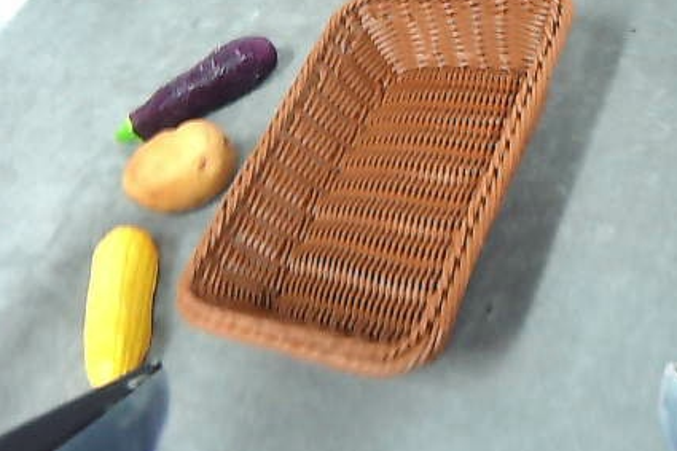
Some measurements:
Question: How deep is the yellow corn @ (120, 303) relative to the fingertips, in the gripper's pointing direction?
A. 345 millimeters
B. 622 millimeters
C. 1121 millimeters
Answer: A

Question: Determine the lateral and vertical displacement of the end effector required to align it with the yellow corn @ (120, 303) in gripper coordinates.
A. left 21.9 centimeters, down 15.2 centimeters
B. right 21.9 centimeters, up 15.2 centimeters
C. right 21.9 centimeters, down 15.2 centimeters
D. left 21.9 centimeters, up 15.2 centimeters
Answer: A

